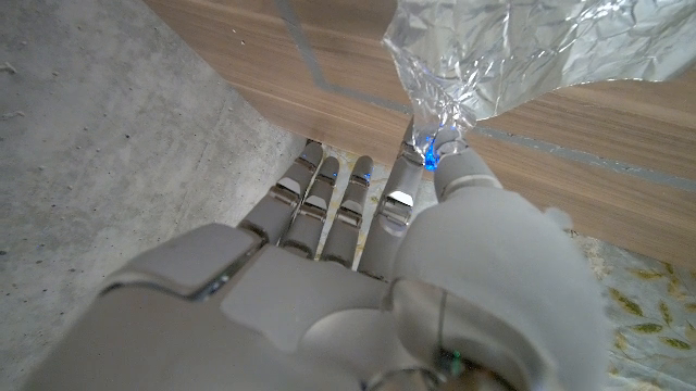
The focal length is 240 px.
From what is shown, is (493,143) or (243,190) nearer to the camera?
(493,143)

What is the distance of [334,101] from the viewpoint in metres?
0.34

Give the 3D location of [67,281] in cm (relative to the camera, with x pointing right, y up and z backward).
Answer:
(-37.4, -9.5, -31.8)

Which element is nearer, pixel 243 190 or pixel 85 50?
pixel 85 50

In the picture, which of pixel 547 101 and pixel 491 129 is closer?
pixel 547 101

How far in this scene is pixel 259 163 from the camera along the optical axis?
59.5 centimetres

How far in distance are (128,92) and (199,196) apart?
0.19 meters

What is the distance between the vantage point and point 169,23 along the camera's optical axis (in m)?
0.32

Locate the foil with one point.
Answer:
(511, 54)

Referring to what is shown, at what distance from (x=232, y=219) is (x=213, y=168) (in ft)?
0.45

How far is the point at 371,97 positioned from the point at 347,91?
0.03 meters

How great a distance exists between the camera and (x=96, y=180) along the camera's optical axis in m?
0.31

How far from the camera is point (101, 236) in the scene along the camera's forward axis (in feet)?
1.10

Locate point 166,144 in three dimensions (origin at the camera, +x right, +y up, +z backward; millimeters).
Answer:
(-289, 85, -376)

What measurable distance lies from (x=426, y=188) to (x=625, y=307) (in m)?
0.37

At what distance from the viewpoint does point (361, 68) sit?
24.8 centimetres

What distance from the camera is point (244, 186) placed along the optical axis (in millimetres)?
571

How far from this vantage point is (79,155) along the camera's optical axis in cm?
28.8
